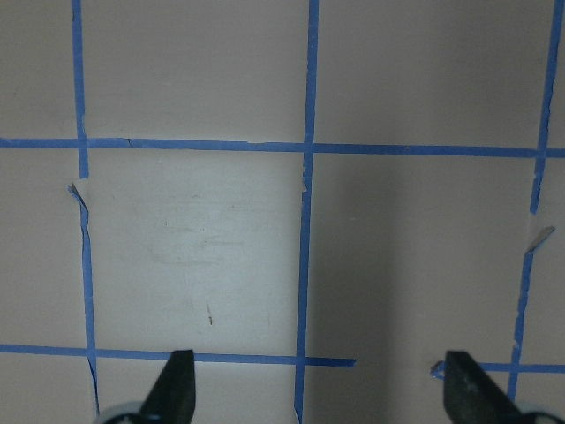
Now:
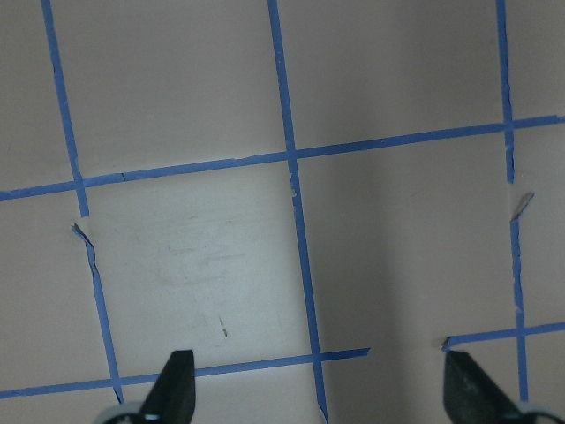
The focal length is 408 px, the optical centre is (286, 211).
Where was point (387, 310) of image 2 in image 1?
[382, 324]
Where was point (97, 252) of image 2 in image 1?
[91, 217]
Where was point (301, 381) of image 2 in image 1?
[280, 381]
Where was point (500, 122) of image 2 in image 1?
[534, 148]
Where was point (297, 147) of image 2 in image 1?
[315, 141]
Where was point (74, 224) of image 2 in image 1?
[71, 184]
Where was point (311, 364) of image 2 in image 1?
[293, 366]
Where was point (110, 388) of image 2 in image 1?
[84, 357]
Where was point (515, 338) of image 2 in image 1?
[507, 373]
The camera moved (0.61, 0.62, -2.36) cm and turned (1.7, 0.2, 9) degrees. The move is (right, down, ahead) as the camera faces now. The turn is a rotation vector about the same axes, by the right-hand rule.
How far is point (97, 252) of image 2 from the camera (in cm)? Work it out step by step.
Match in image 1: (91, 217)
Lens distortion: small
With the camera's turn undone = (91, 217) rotated by (-1.7, -0.2, -9) degrees = (93, 260)
Disparity in y = 260 - 252 = 8 px, too small to triangulate
Depth: about 46.9 cm
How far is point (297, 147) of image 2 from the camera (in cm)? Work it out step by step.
Match in image 1: (315, 141)
Lens distortion: small
With the camera's turn undone = (315, 141) rotated by (-1.7, -0.2, -9) degrees = (303, 150)
Disparity in x = 303 - 297 = 6 px, too small to triangulate
Depth: about 45.4 cm
